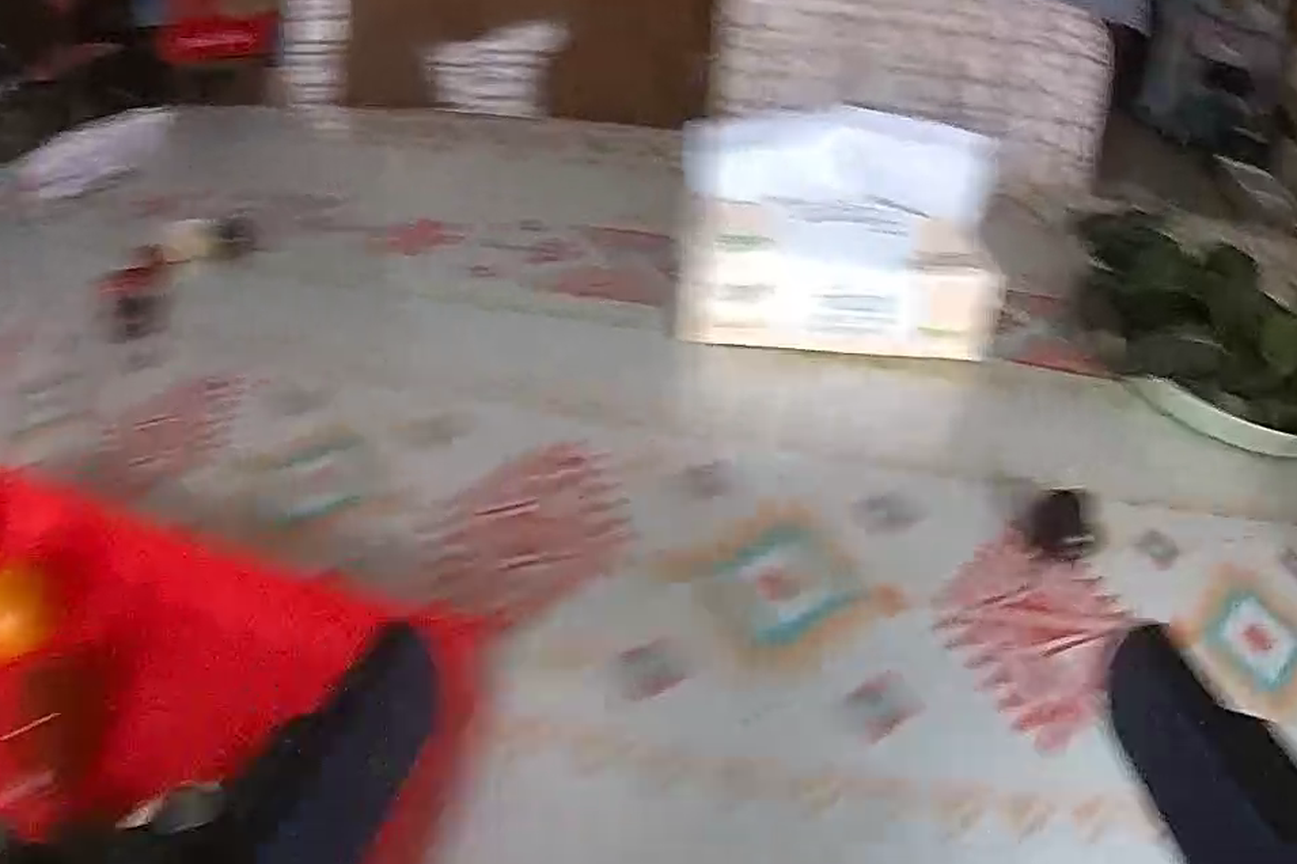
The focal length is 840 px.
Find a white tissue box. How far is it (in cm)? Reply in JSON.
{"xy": [864, 280], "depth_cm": 36.0}
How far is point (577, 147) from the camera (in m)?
0.58
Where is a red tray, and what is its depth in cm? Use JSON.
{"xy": [216, 648], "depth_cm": 21.1}
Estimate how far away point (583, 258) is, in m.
0.44
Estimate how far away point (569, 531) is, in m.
0.28
